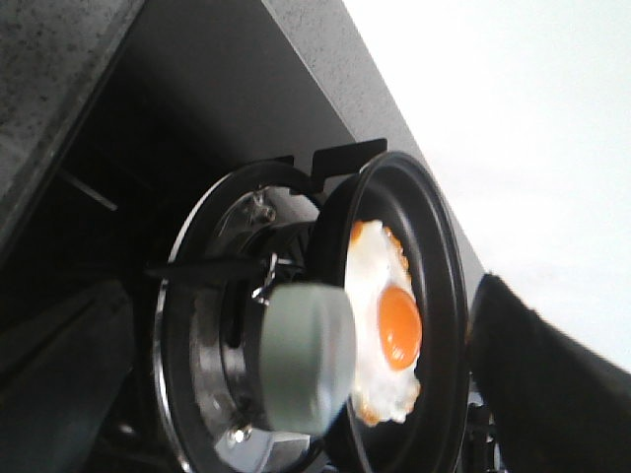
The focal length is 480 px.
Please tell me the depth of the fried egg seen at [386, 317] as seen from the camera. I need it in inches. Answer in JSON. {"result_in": 9.3}
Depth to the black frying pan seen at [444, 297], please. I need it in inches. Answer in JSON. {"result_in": 12.2}
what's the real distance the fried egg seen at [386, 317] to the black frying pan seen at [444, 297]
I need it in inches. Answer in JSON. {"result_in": 3.4}
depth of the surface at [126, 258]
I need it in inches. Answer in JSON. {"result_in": 7.9}
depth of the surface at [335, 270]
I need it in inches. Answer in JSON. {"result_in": 7.1}
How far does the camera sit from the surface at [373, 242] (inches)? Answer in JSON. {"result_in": 9.3}
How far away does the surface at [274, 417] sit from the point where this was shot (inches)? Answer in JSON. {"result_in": 3.9}
